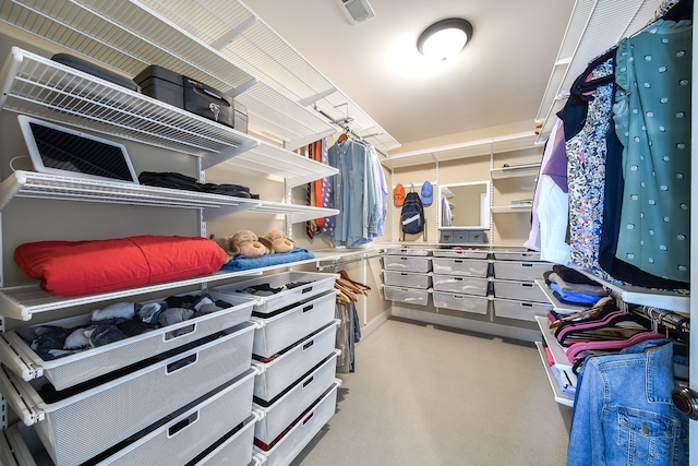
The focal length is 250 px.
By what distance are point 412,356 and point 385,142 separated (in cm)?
230

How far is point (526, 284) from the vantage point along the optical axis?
2.55m

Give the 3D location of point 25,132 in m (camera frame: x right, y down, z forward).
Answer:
(-0.94, -0.29, 0.72)

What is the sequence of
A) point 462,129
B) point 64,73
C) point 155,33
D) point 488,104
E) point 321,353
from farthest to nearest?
point 462,129
point 488,104
point 321,353
point 155,33
point 64,73

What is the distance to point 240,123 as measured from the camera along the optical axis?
1.21 m

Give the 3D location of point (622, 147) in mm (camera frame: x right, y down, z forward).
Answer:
(783, -244, 713)

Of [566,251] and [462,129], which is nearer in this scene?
[566,251]

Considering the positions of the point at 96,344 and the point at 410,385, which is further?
the point at 410,385

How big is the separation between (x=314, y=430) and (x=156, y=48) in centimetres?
202

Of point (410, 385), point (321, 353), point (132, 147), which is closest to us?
point (132, 147)

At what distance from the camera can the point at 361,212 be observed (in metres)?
2.14

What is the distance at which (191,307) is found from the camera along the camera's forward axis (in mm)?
1087

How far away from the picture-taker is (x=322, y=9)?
4.57ft

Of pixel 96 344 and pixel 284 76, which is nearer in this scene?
pixel 96 344

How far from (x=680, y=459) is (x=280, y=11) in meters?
2.38

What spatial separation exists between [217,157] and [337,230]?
1.14 meters

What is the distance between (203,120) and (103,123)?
15.5 inches

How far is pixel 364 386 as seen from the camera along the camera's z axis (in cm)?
204

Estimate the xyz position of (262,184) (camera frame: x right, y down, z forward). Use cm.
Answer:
(-62, -34, 178)

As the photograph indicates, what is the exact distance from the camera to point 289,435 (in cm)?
129

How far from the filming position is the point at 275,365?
47.1 inches

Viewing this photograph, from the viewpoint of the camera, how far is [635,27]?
1080 millimetres

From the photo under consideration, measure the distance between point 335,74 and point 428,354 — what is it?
274cm
